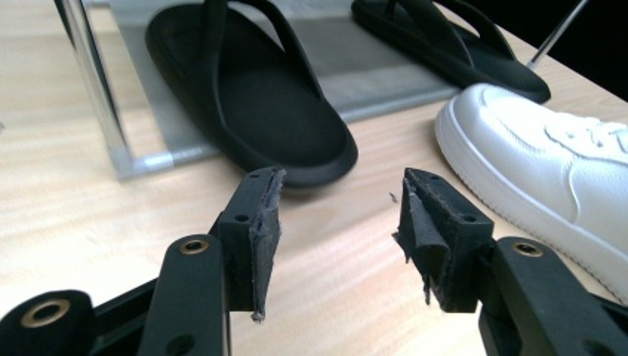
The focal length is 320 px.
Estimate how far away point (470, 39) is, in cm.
41.4
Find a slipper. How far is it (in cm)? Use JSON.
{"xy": [243, 82], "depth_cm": 24.8}
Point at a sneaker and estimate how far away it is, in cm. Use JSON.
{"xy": [536, 159], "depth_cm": 22.1}
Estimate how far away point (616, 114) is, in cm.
42.4
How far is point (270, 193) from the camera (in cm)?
9.4
